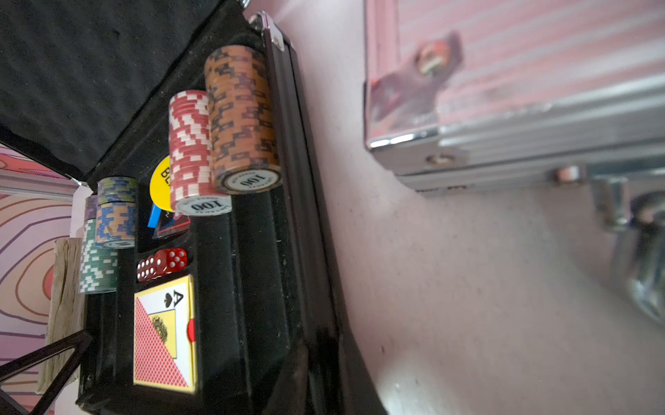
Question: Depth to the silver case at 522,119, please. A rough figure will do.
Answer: 5 cm from the camera.

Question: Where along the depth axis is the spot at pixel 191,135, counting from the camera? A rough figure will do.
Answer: It's about 14 cm away.

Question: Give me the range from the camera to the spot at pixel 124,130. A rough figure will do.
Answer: It's 22 cm away.

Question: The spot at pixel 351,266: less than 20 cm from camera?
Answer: yes

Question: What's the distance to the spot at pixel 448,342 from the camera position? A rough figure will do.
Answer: 10 cm or so.

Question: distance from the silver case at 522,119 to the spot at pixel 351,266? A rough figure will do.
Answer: Estimated: 9 cm.

